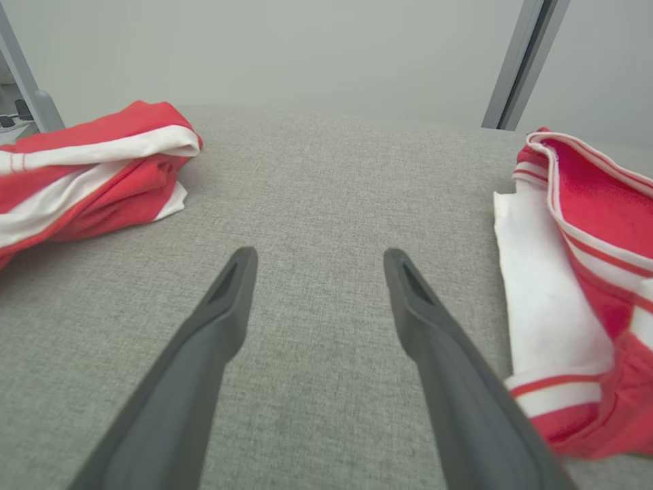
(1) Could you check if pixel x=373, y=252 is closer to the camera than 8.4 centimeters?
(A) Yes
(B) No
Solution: (B) No
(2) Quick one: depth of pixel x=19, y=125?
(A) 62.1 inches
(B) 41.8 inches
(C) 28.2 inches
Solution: (B) 41.8 inches
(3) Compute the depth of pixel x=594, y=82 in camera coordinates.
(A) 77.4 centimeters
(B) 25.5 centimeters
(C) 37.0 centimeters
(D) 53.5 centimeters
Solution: (D) 53.5 centimeters
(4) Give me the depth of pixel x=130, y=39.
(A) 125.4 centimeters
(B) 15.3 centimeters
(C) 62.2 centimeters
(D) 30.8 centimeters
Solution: (C) 62.2 centimeters
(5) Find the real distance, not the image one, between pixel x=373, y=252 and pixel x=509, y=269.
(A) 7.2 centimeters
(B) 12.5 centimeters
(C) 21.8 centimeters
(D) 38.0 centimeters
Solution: (A) 7.2 centimeters
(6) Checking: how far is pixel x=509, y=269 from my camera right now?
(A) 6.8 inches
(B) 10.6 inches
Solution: (A) 6.8 inches
